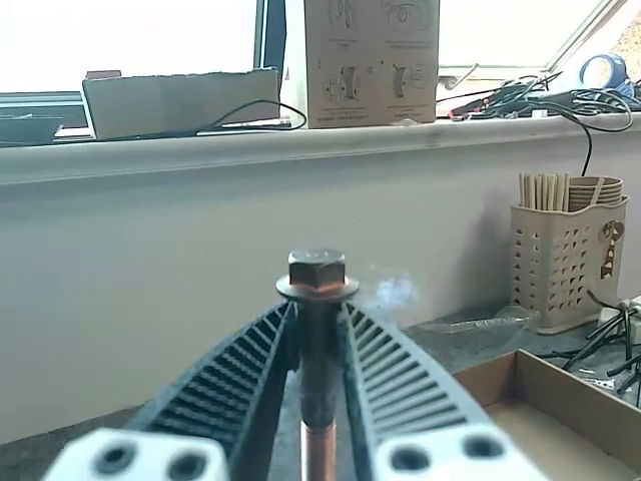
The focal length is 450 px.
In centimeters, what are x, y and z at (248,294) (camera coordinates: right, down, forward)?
(-8.0, 6.0, 50.5)

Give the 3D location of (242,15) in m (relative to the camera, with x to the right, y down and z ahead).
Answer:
(-0.143, -0.412, 0.830)

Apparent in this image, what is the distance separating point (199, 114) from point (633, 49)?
4.466ft

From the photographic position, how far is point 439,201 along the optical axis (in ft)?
1.970

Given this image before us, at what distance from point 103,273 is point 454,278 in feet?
1.467

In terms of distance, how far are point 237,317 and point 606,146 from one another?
24.26 inches

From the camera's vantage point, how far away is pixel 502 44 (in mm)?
1299

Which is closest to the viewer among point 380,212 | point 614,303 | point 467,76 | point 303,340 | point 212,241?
point 303,340

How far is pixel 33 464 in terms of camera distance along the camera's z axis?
0.393 meters

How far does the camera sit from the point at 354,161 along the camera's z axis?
53.3cm

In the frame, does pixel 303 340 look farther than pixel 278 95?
No

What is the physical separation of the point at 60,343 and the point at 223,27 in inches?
24.95

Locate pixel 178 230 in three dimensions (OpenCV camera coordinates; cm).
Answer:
(-14.4, -0.9, 45.9)

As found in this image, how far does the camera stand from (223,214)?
1.562ft

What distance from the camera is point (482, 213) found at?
638 millimetres

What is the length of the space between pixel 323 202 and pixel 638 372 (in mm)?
379

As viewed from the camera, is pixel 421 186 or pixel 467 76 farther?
pixel 467 76

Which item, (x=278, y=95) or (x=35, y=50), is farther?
(x=35, y=50)

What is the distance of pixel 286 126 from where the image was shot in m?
0.501

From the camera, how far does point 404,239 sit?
1.925 feet

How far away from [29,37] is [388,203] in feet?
2.134

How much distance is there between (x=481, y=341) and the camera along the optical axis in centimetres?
56.5

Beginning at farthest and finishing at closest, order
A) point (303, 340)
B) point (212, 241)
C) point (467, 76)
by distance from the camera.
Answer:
point (467, 76) → point (212, 241) → point (303, 340)
